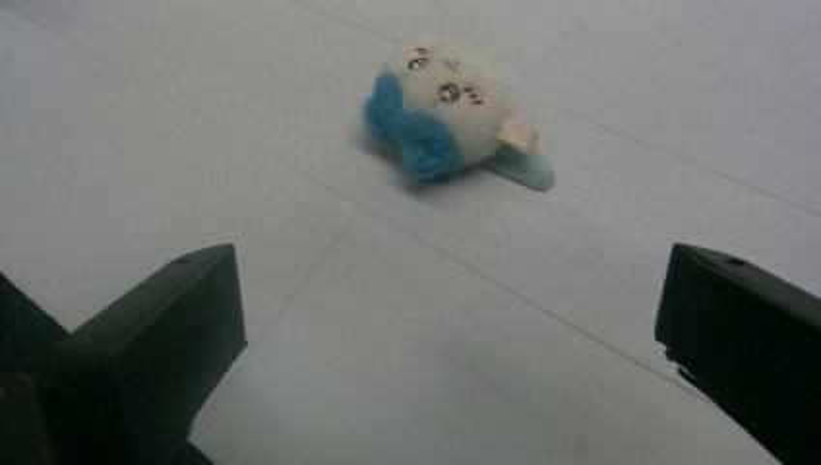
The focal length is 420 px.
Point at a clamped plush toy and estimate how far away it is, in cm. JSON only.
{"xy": [440, 111], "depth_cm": 16.5}
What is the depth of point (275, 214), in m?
0.186
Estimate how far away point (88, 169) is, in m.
0.204
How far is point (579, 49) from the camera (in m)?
0.215
